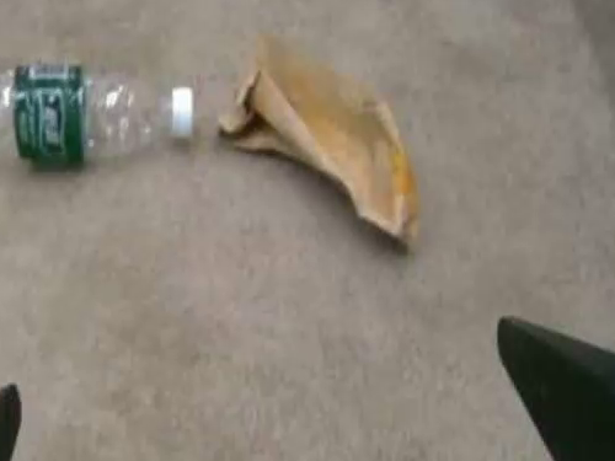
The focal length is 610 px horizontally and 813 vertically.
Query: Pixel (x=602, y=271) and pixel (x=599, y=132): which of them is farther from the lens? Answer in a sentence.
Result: The farther one is pixel (x=599, y=132).
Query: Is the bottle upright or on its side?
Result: Lying on its side
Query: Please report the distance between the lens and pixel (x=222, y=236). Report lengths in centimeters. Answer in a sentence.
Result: It's roughly 44.4 centimetres from the lens.
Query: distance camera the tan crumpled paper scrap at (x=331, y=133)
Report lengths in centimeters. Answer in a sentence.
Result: The depth is 45.6 centimetres.
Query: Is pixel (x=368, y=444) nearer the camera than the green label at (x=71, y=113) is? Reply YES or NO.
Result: YES
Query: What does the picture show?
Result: A clear plastic bottle with a green label and a crumpled tan scrap lie on a grayish-brown surface, with dark gripper fingers at the lower edges.
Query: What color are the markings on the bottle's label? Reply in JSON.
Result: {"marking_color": "white"}
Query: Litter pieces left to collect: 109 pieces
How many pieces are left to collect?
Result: 109 pieces
